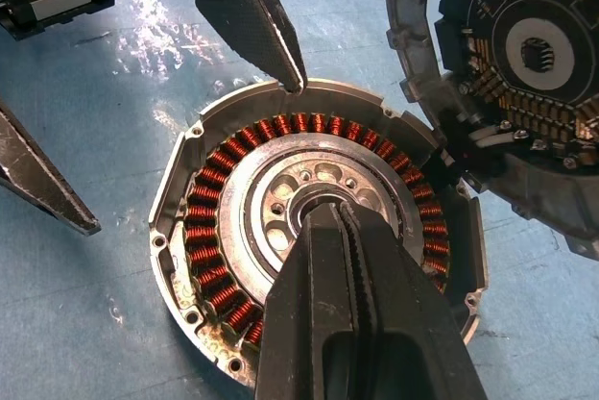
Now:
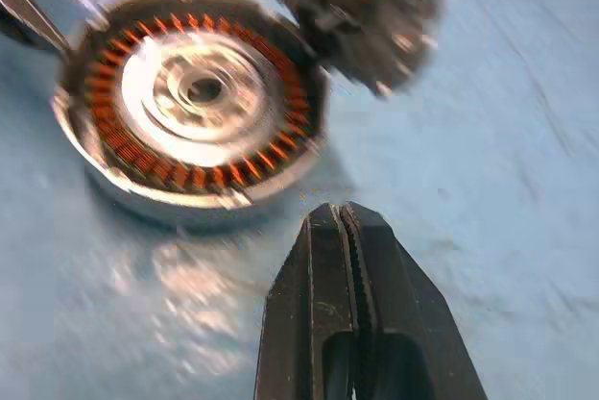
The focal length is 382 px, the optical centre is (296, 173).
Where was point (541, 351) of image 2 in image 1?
out of view
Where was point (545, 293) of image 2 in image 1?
out of view
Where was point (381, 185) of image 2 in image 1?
[515, 304]
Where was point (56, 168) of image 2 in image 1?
[128, 273]
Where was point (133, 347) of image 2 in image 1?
out of view
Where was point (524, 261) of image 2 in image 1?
out of view
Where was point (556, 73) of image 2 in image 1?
out of view
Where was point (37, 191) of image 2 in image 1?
[106, 304]
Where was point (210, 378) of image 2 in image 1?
out of view
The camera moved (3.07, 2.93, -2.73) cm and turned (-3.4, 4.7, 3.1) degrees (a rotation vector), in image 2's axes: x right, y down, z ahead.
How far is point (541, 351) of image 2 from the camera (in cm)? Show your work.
Match in image 1: out of view, so can't triangulate
Depth by eye ~ 15.3 cm
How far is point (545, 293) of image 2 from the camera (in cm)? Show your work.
Match in image 1: out of view, so can't triangulate
Depth by eye ~ 16.6 cm
